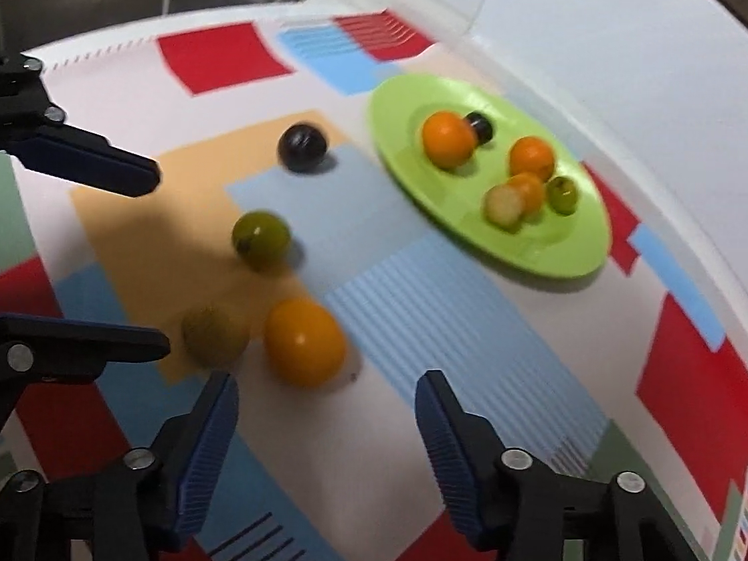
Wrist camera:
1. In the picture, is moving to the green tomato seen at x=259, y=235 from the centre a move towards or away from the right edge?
Away from
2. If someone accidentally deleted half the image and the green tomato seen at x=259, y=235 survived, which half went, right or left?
Right
